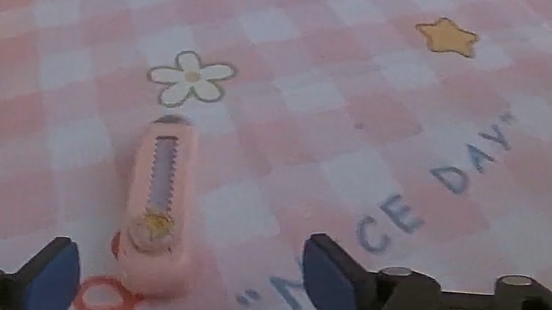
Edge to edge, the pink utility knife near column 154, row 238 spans 2.1 centimetres.
